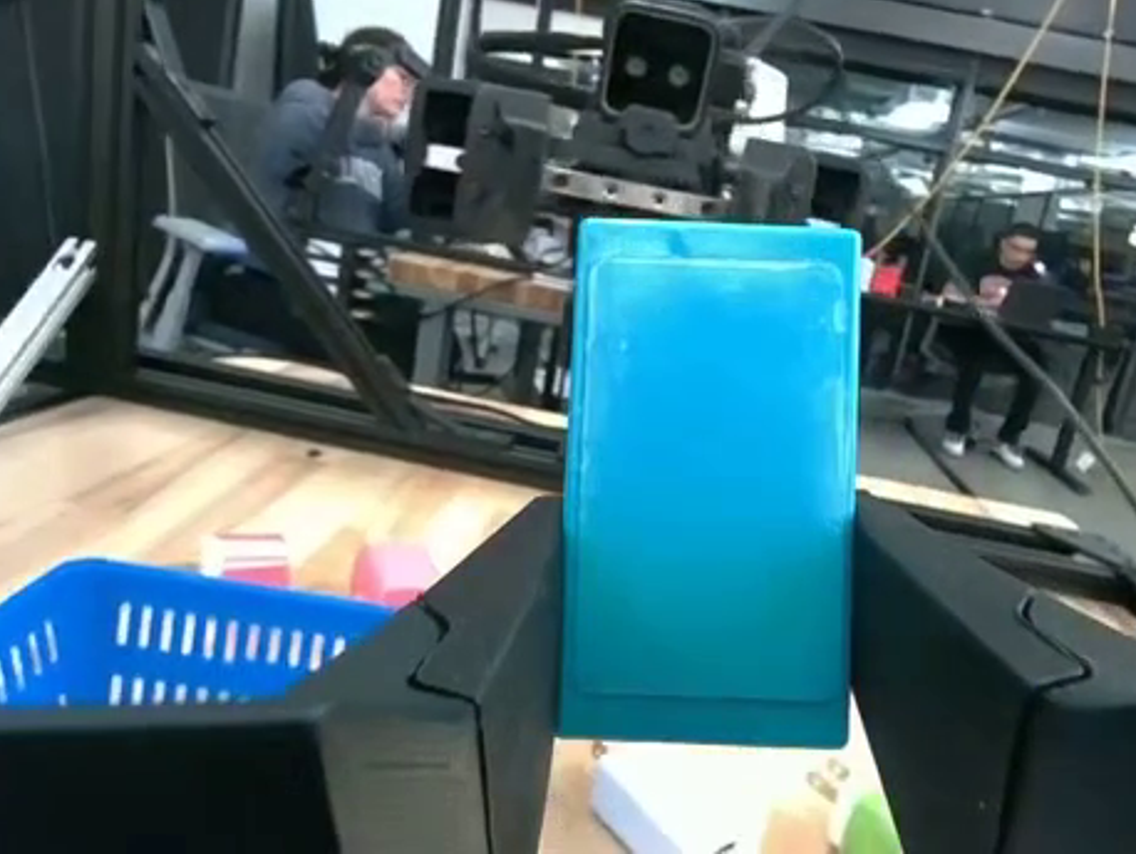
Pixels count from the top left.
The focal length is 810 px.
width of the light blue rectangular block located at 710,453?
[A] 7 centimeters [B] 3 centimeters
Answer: B
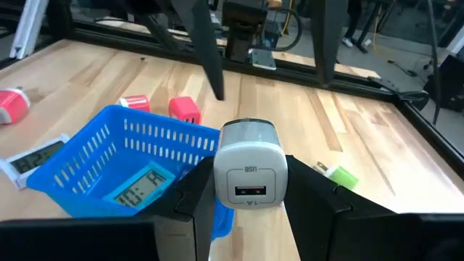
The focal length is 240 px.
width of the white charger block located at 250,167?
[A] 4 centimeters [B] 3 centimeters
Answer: B
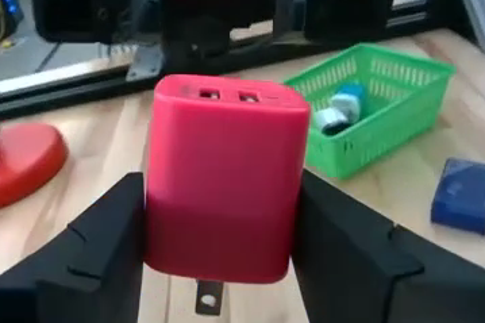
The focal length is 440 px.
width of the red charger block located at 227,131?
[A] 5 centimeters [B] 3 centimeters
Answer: B
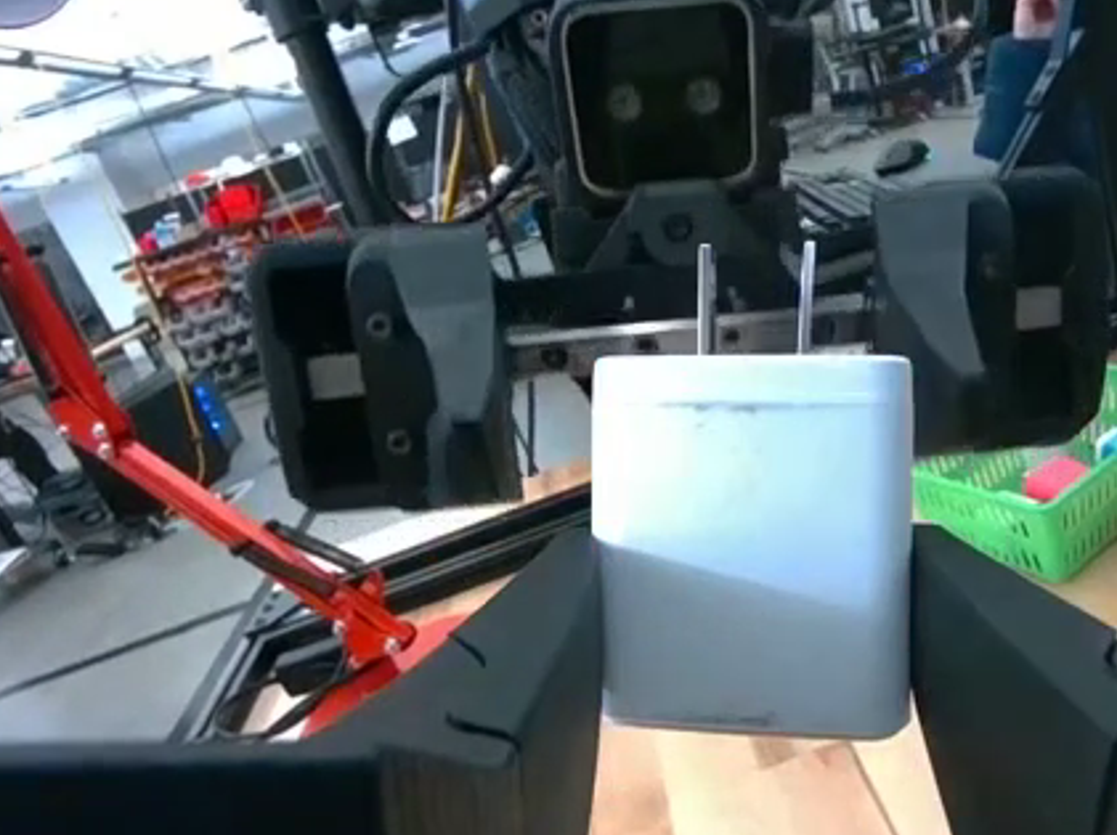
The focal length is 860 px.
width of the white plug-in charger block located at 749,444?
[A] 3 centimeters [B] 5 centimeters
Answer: A
